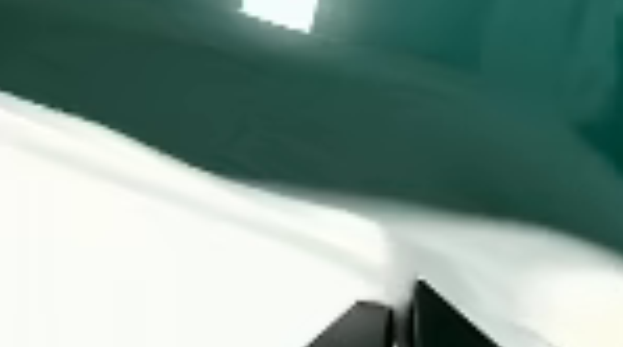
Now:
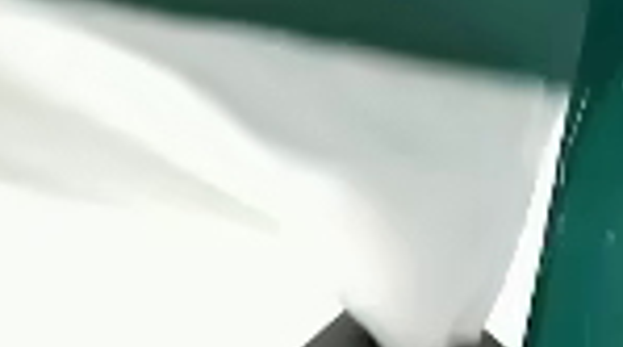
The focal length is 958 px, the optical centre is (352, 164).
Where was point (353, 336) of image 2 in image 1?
on the gripper
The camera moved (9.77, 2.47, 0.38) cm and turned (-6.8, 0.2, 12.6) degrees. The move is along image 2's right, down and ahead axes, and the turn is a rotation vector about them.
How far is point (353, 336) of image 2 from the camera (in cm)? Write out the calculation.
Same point in image 1: it moves with the camera, so can't triangulate
Estimated depth ≈ 14.0 cm
